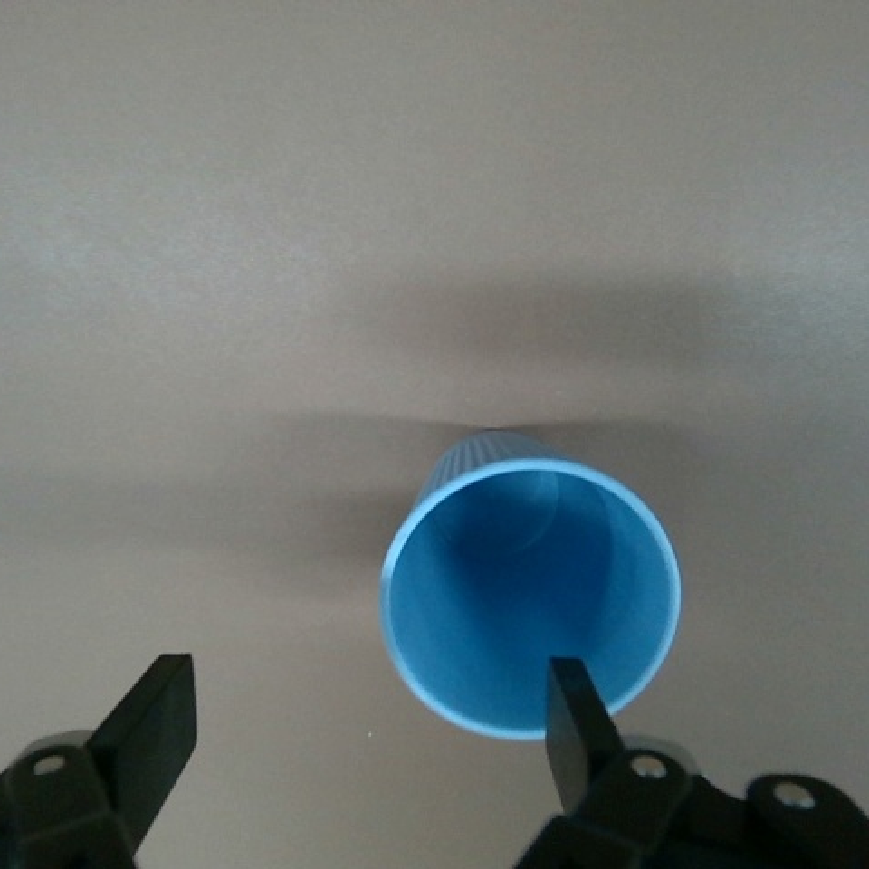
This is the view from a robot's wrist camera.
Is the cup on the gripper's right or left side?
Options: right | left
right
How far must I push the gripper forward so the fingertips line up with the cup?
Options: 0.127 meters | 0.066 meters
0.127 meters
